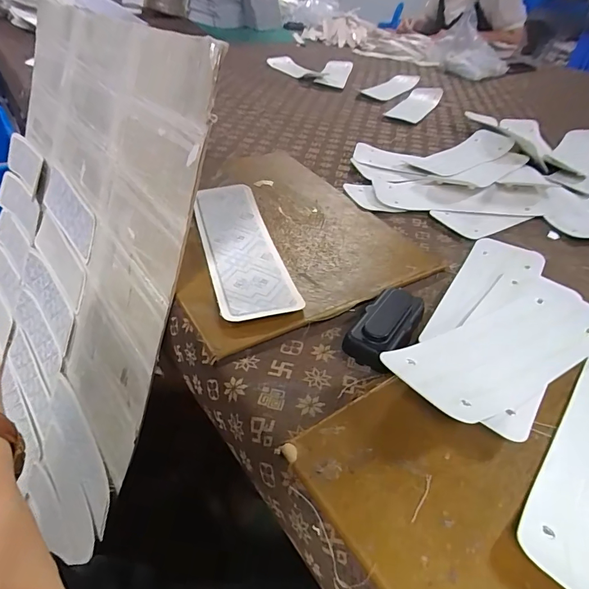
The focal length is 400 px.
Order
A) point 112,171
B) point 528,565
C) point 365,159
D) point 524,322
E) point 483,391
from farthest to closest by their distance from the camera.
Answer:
1. point 365,159
2. point 112,171
3. point 524,322
4. point 483,391
5. point 528,565

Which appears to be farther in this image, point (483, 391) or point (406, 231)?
point (406, 231)

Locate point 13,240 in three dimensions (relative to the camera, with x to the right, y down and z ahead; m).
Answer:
(-0.651, -0.124, 0.929)

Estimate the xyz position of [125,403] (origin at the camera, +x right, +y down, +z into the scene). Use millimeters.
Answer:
(-218, 141, 517)

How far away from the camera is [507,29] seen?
211.1 cm

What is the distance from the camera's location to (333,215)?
0.585 m

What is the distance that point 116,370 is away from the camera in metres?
0.543

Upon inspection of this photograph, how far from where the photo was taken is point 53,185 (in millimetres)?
734

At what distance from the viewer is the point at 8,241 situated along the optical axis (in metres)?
0.951

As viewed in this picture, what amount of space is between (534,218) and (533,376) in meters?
0.379

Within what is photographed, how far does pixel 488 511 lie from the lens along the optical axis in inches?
10.70

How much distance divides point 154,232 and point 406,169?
49.1 cm

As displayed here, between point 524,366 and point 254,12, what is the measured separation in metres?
1.898

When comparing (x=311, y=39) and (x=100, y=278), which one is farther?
(x=311, y=39)

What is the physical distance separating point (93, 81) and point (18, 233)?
1.647 ft

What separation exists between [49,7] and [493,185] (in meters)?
0.839

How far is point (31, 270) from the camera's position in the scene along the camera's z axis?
31.40 inches

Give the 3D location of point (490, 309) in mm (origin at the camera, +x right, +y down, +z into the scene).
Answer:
(211, 16, 432)

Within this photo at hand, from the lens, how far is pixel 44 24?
74.0 centimetres

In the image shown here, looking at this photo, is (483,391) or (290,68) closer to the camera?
(483,391)

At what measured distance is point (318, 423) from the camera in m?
0.316

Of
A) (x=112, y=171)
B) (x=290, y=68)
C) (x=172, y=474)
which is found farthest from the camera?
(x=290, y=68)

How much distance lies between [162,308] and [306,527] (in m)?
0.259
